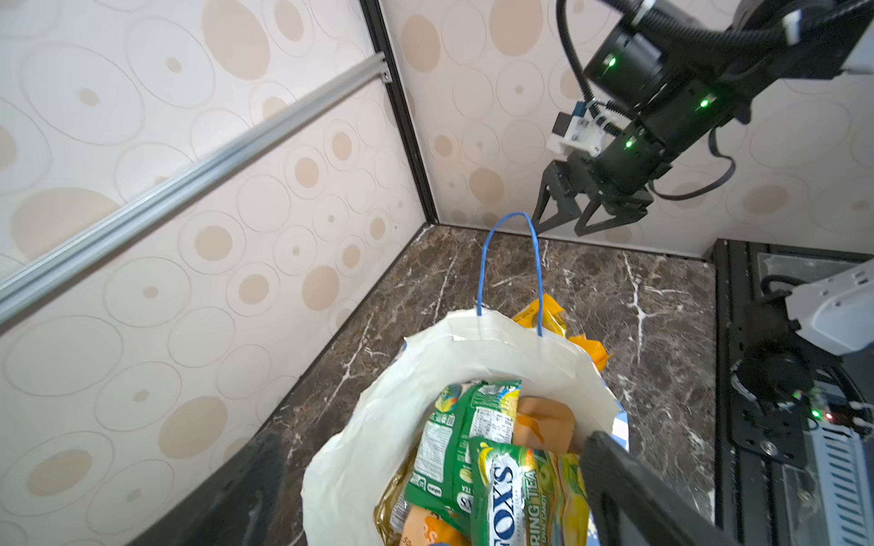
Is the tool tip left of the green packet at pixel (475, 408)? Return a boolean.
True
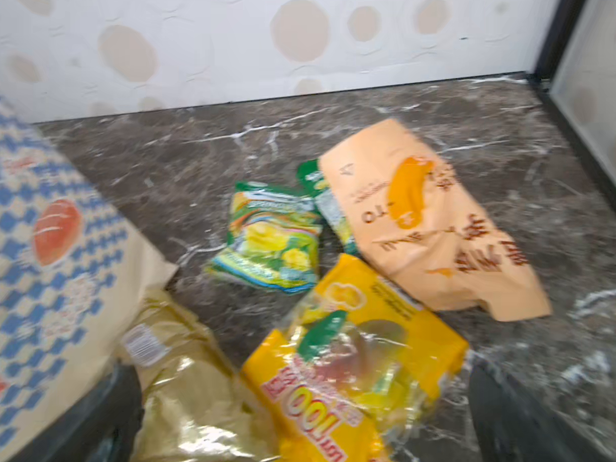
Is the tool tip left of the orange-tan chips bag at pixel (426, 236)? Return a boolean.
True
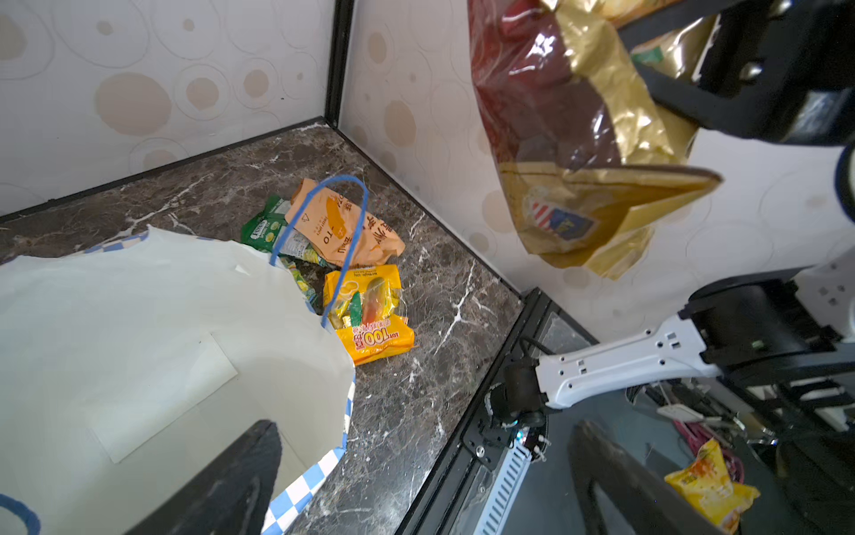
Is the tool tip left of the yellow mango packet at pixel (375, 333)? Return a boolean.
False
